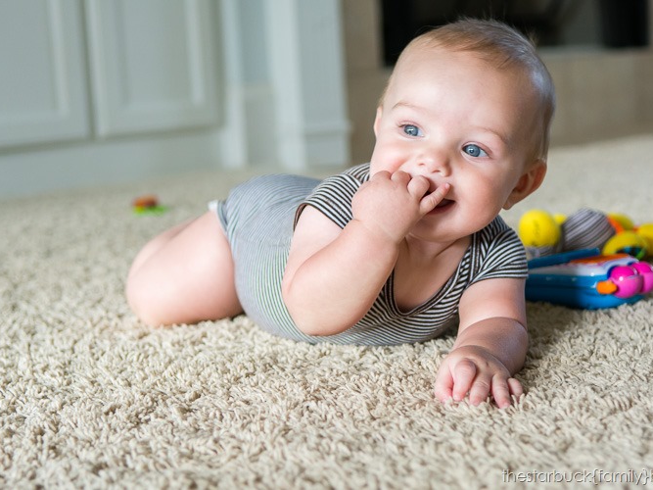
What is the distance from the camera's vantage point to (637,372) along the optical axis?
2.24 feet

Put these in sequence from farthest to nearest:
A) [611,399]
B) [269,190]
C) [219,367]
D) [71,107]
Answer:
[71,107], [269,190], [219,367], [611,399]

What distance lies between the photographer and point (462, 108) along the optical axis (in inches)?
27.2

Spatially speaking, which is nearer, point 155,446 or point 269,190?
point 155,446

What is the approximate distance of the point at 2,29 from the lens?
204 cm

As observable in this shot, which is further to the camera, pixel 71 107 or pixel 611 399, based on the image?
pixel 71 107

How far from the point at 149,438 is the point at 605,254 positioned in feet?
2.00

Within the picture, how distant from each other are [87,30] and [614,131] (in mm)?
1884

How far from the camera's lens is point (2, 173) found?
6.95 feet

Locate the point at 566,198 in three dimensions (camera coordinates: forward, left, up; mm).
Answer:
(1634, -469, 91)

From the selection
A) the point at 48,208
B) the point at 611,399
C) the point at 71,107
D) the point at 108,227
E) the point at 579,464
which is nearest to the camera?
the point at 579,464

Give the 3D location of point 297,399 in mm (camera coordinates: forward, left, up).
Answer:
(658, 23, -122)

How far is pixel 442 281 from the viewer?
2.56 ft

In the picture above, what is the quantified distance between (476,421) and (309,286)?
178mm

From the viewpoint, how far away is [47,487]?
54 centimetres

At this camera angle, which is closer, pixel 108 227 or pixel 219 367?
pixel 219 367

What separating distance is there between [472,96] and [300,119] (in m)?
1.75

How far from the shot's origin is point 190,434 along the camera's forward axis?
2.00 ft

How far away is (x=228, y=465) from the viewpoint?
0.55 metres

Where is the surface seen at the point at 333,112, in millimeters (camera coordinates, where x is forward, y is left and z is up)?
(2447, -20, 389)

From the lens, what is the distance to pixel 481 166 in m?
0.70

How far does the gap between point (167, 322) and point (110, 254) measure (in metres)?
0.42

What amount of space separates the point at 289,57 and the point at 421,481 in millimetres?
2023
